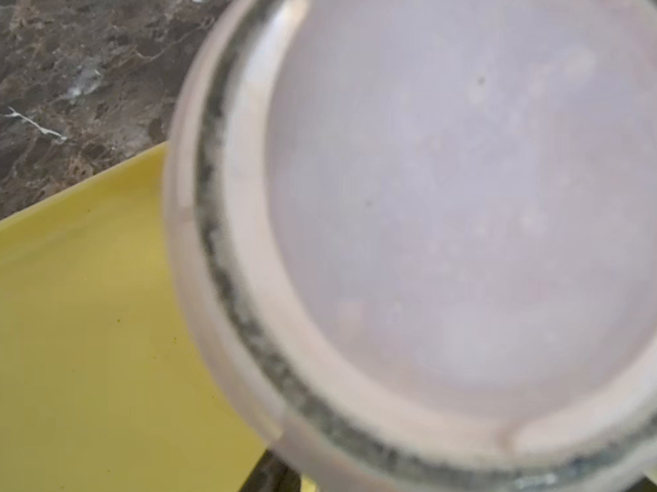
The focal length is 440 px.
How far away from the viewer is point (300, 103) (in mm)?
57

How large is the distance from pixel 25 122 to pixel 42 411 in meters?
0.102

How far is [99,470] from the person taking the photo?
0.541ft

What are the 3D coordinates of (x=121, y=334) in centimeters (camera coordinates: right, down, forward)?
(-7.1, 2.8, 17.1)

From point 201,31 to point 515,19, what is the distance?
0.545ft

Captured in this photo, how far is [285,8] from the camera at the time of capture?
5.8 cm

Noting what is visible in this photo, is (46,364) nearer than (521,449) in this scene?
No

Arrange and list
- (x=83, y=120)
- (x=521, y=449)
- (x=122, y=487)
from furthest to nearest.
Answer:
(x=83, y=120), (x=122, y=487), (x=521, y=449)

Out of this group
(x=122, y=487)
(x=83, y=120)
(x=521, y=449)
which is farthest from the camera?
(x=83, y=120)

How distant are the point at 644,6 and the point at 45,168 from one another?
0.200 meters

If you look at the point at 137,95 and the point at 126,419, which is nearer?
the point at 126,419

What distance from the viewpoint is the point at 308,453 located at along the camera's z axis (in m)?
0.052

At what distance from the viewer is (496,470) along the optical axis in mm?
49

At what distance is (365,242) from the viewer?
0.055 metres

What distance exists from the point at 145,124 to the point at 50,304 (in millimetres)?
70

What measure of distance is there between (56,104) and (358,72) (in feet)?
0.574

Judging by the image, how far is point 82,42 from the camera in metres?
0.193

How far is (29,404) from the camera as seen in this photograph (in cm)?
16.9

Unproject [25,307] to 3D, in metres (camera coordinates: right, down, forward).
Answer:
(-0.103, 0.019, 0.174)

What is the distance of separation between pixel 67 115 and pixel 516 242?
0.624ft

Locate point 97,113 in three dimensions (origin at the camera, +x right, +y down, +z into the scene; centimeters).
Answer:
(-8.9, -5.0, 18.8)

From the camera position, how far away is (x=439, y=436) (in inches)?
1.99
